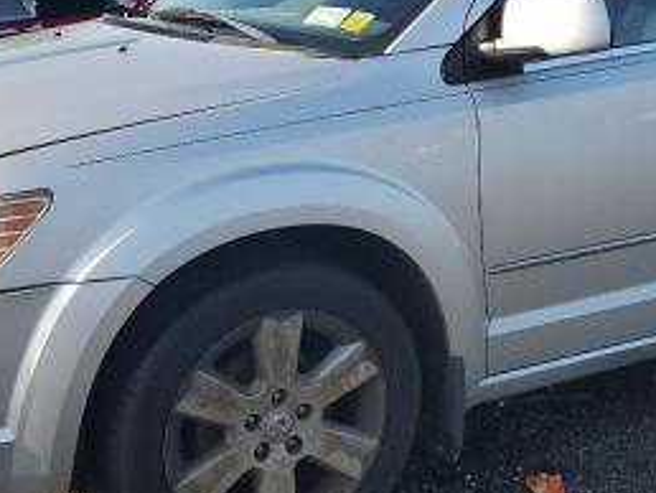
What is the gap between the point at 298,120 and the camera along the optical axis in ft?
10.8

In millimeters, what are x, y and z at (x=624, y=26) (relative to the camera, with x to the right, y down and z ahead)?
(840, -624, 3837)

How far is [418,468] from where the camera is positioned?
4.04 metres

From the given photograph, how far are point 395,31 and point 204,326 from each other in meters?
0.94

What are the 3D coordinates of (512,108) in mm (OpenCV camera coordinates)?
(481, -361, 3548)

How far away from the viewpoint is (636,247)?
3.81 m

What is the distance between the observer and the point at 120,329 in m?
3.11

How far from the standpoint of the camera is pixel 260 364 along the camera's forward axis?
3.29m

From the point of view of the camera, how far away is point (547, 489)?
3.81m

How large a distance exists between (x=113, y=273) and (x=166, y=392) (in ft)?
1.06

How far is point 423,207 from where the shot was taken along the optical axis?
11.2 ft

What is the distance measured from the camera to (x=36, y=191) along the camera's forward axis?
3016 millimetres

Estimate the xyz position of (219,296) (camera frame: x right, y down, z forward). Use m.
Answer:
(-0.25, 0.11, 3.20)

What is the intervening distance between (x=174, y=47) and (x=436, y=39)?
2.49 feet

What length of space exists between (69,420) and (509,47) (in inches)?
56.1

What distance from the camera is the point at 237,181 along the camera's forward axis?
3.18 m

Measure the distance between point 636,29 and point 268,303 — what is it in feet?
4.62

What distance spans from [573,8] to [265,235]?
0.96 metres
